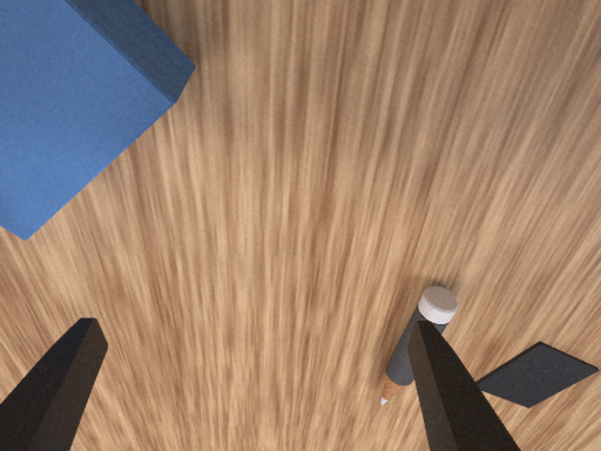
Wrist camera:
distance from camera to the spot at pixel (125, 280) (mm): 227
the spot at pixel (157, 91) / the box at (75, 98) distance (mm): 25
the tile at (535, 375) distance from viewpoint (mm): 285
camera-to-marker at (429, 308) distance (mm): 221
